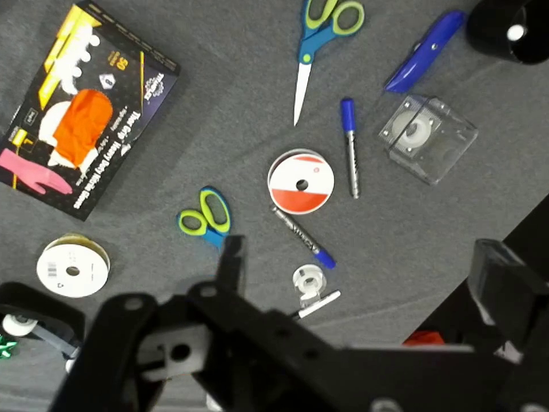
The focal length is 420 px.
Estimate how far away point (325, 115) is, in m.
0.63
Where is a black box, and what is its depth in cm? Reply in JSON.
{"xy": [103, 82], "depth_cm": 49.1}
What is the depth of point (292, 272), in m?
0.76
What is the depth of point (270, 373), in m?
0.09
